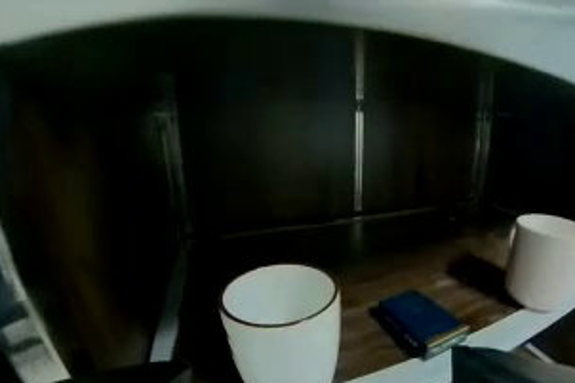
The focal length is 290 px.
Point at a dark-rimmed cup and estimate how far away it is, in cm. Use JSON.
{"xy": [280, 336], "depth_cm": 15.7}
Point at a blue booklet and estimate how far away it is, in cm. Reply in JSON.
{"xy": [425, 319], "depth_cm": 26.2}
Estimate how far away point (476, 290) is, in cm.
33.3
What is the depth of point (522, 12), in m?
0.103
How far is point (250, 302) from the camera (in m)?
0.192
